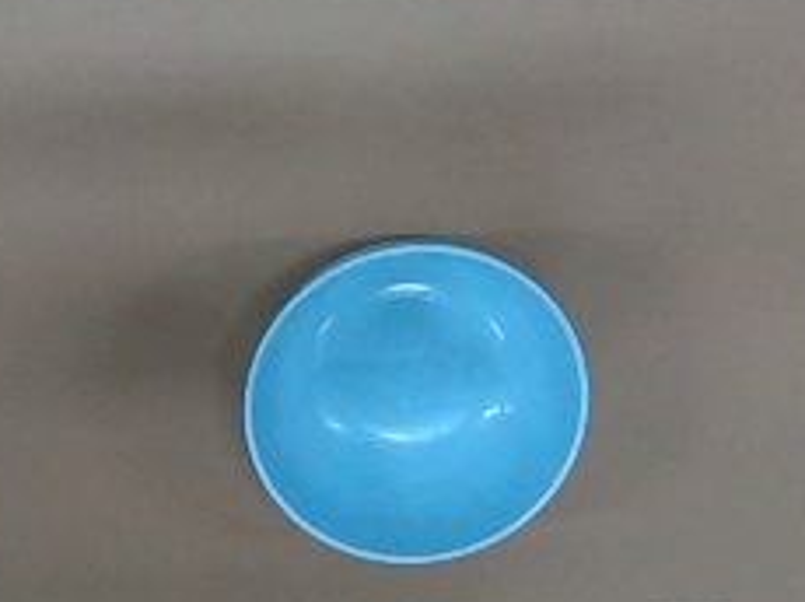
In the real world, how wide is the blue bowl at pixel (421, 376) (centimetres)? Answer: 13.5 cm.
